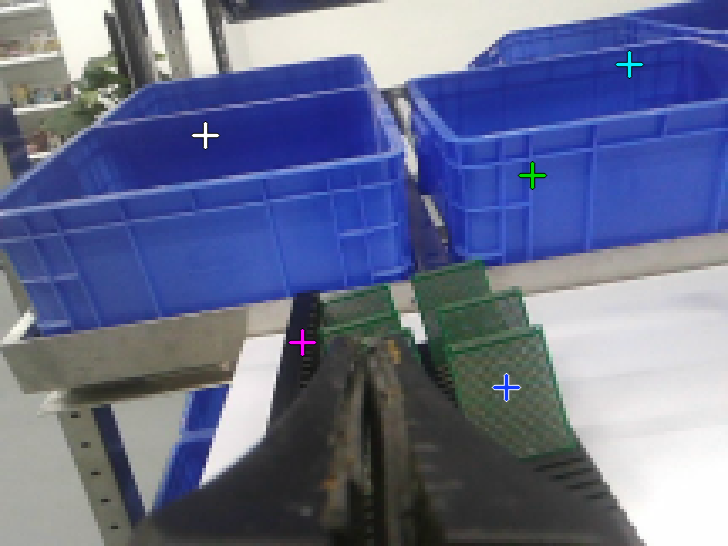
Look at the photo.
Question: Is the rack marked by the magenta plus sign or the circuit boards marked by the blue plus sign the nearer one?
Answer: The circuit boards is nearer.

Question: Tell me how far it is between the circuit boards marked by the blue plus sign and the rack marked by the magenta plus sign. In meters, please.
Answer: Around 0.147 meters.

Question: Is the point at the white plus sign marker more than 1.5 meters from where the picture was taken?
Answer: no

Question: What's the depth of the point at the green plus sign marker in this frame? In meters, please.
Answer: The point at the green plus sign marker sits about 0.558 meters away.

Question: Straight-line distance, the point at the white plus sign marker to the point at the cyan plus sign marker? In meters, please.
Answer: Best guess: 0.619 meters.

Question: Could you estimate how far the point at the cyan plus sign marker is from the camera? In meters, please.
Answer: I'd estimate 0.810 meters.

